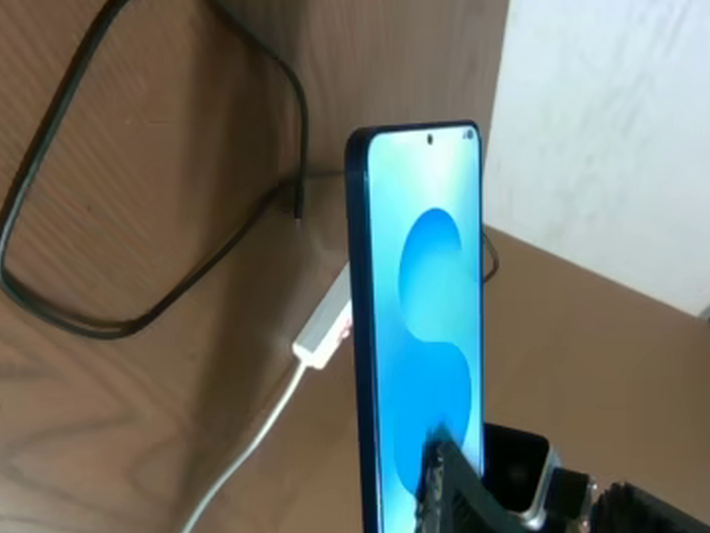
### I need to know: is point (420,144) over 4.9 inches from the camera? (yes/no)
yes

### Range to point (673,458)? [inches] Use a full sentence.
In this image, the depth of point (673,458) is roughly 37 inches.

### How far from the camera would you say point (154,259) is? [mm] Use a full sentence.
From the lens, point (154,259) is about 336 millimetres away.

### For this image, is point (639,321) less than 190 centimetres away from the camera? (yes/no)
yes

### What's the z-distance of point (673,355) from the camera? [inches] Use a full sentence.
The depth of point (673,355) is 39 inches.

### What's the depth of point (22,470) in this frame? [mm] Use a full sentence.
Point (22,470) has a depth from the camera of 319 millimetres.

